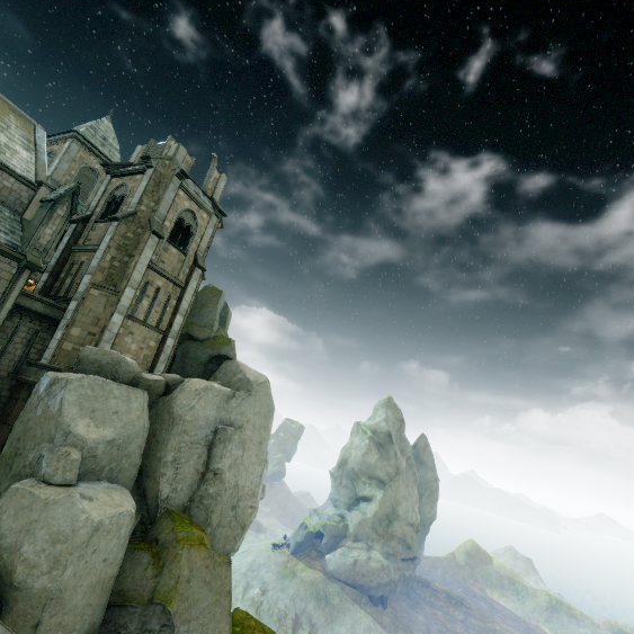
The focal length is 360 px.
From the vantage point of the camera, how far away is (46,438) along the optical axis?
15580mm

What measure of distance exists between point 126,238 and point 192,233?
464 cm

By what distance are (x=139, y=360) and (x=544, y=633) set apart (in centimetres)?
7453

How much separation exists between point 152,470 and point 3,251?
1301 cm

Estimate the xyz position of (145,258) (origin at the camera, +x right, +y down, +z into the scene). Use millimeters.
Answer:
(-10401, -3588, 22101)

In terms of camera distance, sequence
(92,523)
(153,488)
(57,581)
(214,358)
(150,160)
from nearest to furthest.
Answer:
(57,581) < (92,523) < (153,488) < (150,160) < (214,358)

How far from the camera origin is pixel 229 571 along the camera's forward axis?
56.7ft

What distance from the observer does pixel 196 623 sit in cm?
1538

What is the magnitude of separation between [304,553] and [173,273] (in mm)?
47358

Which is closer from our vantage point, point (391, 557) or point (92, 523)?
point (92, 523)

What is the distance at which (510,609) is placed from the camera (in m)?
62.0

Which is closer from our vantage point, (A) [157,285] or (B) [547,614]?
(A) [157,285]

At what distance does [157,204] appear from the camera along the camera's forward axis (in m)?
23.3

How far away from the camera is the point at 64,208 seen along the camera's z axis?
20.0 m

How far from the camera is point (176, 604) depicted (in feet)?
49.4

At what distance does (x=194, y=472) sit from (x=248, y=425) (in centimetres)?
417

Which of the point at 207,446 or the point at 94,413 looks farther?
the point at 207,446

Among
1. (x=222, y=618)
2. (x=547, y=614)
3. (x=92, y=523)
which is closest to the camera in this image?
(x=92, y=523)

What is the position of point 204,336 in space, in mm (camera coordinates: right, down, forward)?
(-8565, 1436, 27749)

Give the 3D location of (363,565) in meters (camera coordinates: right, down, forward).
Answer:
(6.33, 33.70, 49.58)

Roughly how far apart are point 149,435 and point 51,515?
6.35 m

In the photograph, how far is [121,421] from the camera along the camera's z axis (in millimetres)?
17358

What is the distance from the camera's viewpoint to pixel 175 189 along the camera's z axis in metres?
24.1
